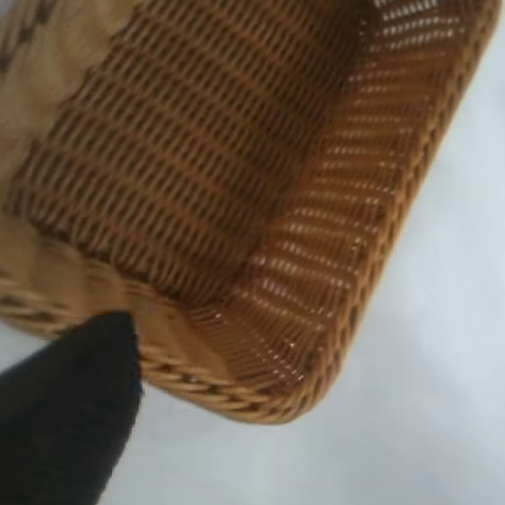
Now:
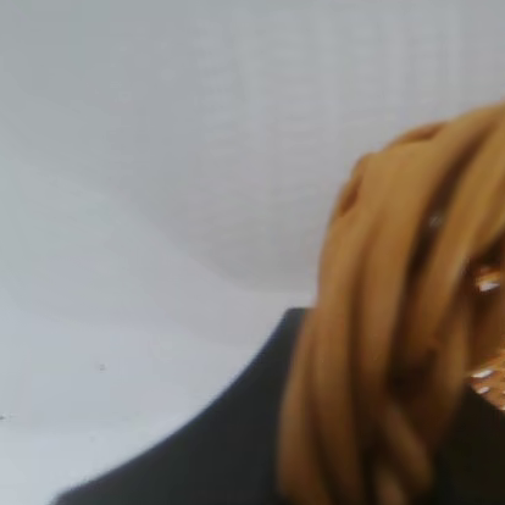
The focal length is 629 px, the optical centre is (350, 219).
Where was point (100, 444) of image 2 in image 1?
out of view
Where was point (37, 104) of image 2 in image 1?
out of view
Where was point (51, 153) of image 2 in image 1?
out of view
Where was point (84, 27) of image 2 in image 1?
out of view
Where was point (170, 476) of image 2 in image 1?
on the gripper
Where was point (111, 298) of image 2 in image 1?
out of view
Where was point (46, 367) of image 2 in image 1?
out of view
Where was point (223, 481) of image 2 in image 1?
on the gripper
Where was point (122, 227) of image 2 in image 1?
out of view
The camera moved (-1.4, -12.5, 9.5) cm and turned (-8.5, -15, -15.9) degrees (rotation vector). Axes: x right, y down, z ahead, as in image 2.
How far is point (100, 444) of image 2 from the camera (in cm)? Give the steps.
Match in image 1: out of view, so can't triangulate
Depth by eye ≈ 23.5 cm
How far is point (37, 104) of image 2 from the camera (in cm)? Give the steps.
Match in image 1: out of view, so can't triangulate
Depth by eye ≈ 20.3 cm
